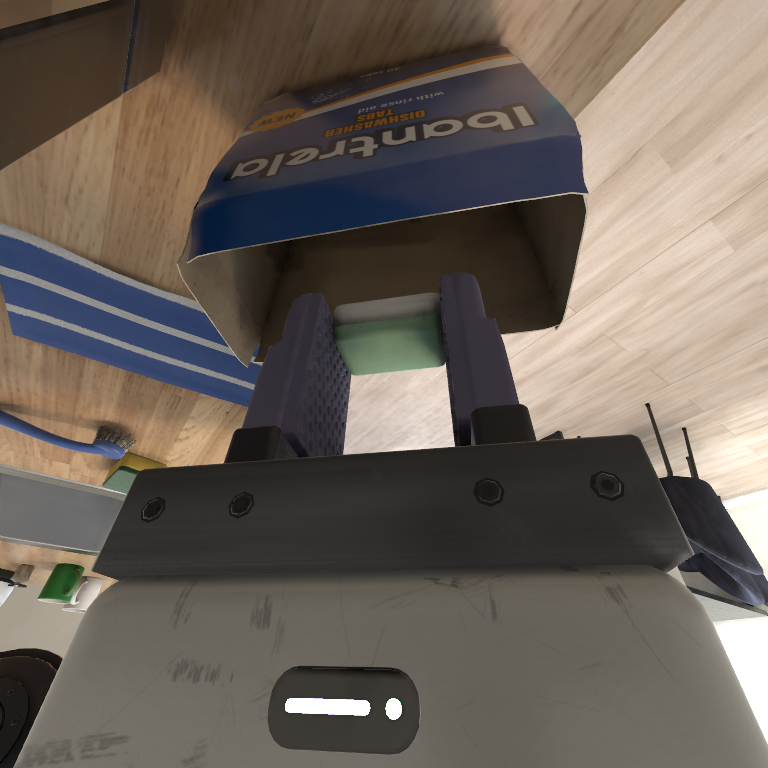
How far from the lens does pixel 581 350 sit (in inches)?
66.35

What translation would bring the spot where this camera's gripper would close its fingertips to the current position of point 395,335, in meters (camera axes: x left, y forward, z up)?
(-0.001, -0.011, -0.004)

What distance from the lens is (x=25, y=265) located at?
0.340 m

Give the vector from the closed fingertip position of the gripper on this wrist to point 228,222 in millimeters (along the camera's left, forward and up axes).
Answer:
(59, 7, 40)

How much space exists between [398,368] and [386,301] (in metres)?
0.025

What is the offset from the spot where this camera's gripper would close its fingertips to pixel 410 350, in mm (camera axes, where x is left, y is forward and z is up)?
(-7, -4, -8)

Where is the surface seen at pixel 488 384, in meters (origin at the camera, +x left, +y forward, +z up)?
(-0.023, 0.083, 0.000)

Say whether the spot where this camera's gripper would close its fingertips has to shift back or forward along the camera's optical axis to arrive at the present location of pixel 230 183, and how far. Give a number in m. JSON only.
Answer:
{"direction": "forward", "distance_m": 0.025}

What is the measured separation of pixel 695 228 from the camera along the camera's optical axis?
48.97 inches

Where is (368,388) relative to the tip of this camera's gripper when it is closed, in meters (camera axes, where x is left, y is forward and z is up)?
(0.081, 1.791, -0.042)

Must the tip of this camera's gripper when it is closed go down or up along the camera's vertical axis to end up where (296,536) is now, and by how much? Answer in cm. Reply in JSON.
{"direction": "down", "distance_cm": 4.4}

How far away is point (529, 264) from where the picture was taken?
7.73 inches

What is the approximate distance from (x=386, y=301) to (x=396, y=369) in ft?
0.083

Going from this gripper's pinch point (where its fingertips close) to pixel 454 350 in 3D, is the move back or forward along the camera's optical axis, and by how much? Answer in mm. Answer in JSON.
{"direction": "back", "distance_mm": 38}

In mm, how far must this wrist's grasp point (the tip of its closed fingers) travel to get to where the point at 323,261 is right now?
127

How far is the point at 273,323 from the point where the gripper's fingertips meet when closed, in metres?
0.096

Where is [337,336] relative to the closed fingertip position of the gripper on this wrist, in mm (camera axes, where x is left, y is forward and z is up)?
(17, -10, -4)

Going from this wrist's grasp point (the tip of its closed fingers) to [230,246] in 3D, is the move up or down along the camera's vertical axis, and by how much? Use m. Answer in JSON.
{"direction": "up", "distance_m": 0.028}

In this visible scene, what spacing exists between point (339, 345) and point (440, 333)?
0.033 m

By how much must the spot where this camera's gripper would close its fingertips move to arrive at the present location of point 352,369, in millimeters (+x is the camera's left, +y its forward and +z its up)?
(13, 6, -14)
